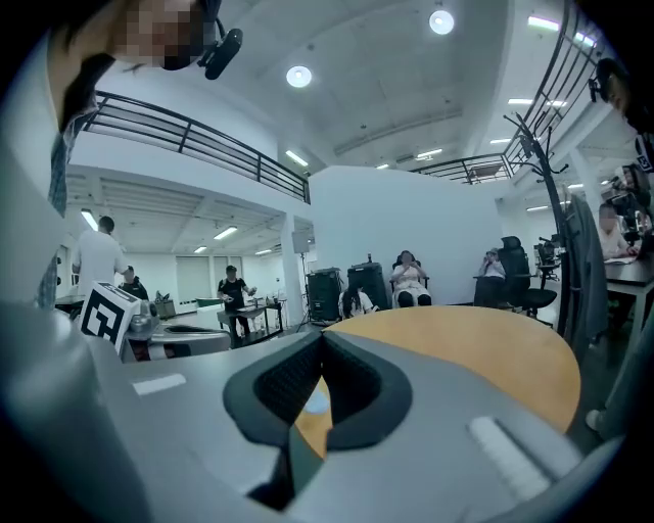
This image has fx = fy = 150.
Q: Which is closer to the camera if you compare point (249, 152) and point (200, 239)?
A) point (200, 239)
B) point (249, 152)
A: B)
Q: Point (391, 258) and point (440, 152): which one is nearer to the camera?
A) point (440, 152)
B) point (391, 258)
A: B)
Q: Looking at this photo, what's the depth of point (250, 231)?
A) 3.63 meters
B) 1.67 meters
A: A)
